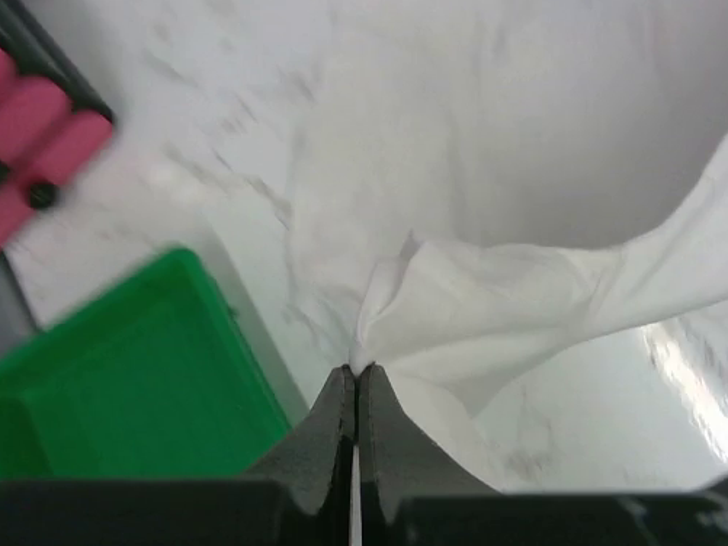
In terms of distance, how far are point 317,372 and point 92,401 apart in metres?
0.21

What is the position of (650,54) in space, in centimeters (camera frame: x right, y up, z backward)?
(23.2, 17.7, -46.7)

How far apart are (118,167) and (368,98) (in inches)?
9.72

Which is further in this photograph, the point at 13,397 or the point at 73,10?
the point at 73,10

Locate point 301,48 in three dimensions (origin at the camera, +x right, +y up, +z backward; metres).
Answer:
(-0.057, 0.204, -0.529)

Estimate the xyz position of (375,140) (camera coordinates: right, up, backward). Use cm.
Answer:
(1.0, 11.5, -50.0)

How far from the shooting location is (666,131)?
0.46 m

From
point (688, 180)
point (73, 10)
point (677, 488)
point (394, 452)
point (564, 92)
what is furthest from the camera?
point (73, 10)

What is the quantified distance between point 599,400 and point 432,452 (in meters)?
0.39

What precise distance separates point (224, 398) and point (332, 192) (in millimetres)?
202

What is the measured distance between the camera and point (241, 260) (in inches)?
19.98

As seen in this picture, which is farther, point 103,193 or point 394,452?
point 103,193

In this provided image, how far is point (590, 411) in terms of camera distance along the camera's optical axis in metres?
0.43

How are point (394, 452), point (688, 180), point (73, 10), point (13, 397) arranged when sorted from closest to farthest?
point (394, 452), point (688, 180), point (13, 397), point (73, 10)

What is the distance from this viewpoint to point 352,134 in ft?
1.66

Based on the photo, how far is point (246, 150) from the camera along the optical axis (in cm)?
52.4

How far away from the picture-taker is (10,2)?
0.52 m

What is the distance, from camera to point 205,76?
0.54 m

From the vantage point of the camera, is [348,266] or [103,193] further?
[103,193]

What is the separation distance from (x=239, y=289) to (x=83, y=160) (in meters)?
0.20

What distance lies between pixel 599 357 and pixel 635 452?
0.247 ft

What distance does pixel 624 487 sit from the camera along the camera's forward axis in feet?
1.38

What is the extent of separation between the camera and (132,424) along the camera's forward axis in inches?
19.71
